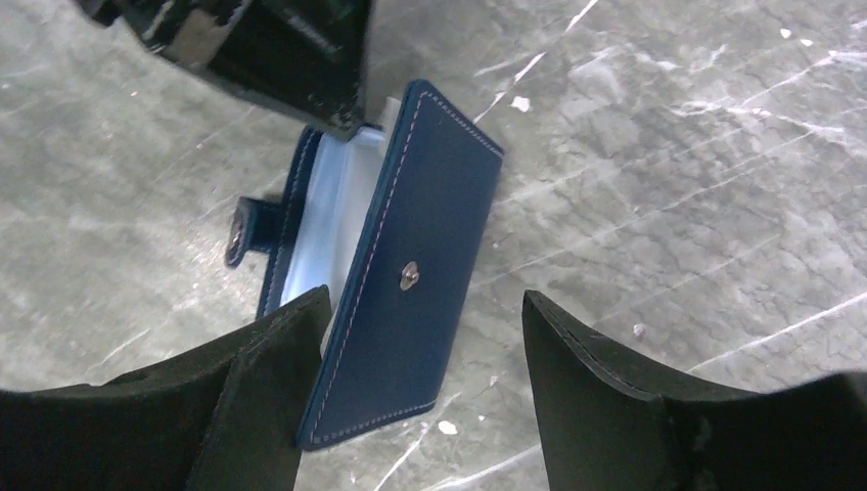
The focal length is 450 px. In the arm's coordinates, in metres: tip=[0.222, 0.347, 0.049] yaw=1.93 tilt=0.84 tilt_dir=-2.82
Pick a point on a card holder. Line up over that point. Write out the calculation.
Card holder: pixel (371, 230)
Where the gripper would land: (424, 299)
Error right in the image ≈ -0.013 m
Error up in the image ≈ 0.023 m
Image right, in the arm's axes = (cos(yaw), sin(yaw)) = (cos(1.93), sin(1.93)) = (-0.352, 0.936)
Image up, in the arm's axes = (-sin(yaw), cos(yaw)) = (-0.936, -0.352)
Move = error right * image right + error up * image up = -0.013 * (-0.352, 0.936) + 0.023 * (-0.936, -0.352) = (-0.017, -0.020) m
New position = tip + move = (0.222, 0.347) + (-0.017, -0.020) = (0.205, 0.327) m
Length of the move = sqrt((-0.017)^2 + (-0.020)^2) = 0.026 m
Lined up to begin with (within 0.02 m)? 0.026 >= 0.02, so no
